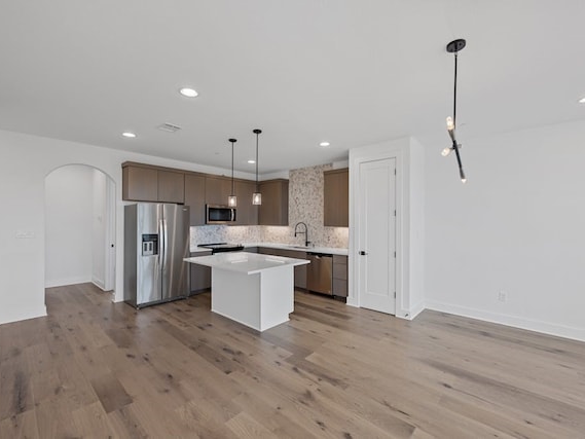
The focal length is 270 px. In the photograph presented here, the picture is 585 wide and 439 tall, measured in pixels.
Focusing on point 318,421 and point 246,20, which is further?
point 318,421

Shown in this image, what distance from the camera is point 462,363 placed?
2.74 metres

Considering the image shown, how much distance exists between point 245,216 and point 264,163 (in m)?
1.37

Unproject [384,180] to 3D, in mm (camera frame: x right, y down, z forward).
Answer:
(1407, -600, 4195)

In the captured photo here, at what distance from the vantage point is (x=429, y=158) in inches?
174

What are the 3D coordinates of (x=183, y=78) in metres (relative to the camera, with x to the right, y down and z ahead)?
(-0.93, -1.20, 2.36)

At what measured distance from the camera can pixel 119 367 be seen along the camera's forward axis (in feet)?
8.78

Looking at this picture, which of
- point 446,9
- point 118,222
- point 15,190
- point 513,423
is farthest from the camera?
point 118,222

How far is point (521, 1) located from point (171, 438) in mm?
3362

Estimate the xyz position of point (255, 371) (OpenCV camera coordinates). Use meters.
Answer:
(-0.35, 1.44, 2.60)

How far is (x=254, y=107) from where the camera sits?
2.94 metres

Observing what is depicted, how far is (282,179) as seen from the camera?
20.7 feet

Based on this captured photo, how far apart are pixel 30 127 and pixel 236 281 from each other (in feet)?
11.1

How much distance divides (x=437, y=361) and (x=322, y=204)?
361cm

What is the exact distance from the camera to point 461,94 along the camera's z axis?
2580 millimetres

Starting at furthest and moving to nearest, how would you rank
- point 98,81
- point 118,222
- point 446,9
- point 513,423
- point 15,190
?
point 118,222, point 15,190, point 98,81, point 513,423, point 446,9

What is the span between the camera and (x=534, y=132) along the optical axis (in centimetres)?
352

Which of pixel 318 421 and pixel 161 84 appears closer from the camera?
pixel 318 421

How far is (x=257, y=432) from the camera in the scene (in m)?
1.87

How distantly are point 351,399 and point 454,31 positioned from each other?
108 inches

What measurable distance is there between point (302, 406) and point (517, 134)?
166 inches

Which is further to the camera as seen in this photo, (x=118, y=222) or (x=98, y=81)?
(x=118, y=222)

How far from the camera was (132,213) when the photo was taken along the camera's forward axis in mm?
4589
